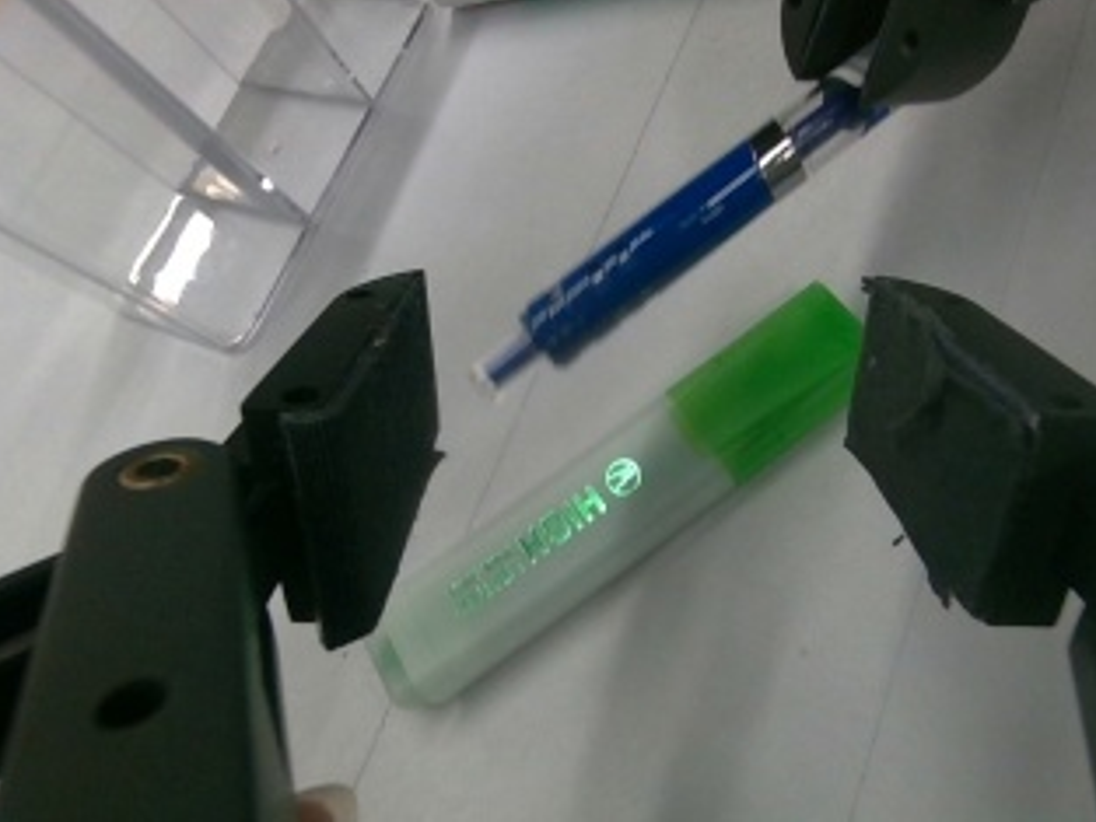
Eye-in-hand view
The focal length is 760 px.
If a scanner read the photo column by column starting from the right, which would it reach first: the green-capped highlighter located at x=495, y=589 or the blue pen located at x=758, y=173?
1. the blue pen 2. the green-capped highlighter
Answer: 1
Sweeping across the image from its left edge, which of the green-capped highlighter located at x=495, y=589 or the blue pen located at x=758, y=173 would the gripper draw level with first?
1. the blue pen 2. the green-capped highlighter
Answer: 2
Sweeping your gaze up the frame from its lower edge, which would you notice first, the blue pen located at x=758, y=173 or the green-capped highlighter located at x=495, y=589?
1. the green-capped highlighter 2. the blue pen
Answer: 1
